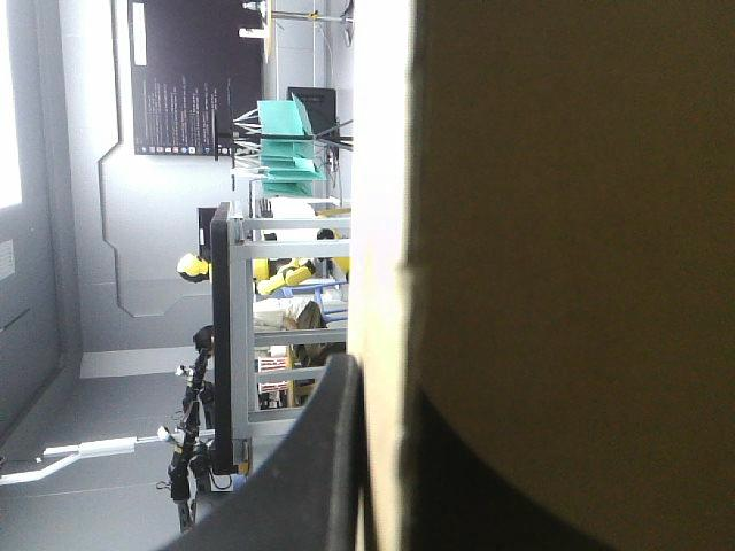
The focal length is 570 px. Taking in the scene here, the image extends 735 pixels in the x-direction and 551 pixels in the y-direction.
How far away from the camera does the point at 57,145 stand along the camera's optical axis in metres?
6.226

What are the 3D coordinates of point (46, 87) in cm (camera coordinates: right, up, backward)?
(-337.5, 170.7, -612.7)

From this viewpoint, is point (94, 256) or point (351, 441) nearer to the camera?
point (351, 441)

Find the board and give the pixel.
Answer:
(551, 229)

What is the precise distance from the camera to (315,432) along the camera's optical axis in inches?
3.38

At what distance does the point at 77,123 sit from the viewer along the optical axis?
20.503 feet

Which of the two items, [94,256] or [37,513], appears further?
[94,256]

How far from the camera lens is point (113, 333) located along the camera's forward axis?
651.3 centimetres

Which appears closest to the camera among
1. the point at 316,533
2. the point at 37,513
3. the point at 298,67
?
the point at 316,533

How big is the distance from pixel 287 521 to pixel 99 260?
6.973m

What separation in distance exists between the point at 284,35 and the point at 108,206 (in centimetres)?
269.2

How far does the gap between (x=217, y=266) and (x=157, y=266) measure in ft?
16.255

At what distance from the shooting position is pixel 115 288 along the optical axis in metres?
6.431

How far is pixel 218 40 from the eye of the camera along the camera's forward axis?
20.097 ft

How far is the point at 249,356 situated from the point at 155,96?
195.79 inches

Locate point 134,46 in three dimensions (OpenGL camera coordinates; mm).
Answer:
(-2406, 2126, -6055)

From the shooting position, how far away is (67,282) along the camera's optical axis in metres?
6.361

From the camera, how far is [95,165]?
6290mm
